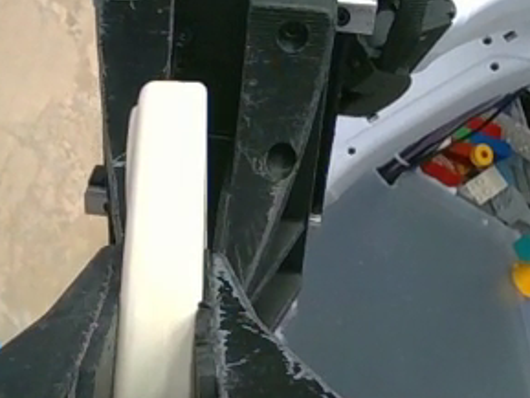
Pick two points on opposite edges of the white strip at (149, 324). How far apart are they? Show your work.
Physical span ≈ 1.0 cm
Edges: (119, 323), (194, 326)
Span in the image = √((194 - 119)² + (326 - 323)²) = 75 px
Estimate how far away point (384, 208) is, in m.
0.88
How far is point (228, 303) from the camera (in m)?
0.11
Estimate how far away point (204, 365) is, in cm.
9.2
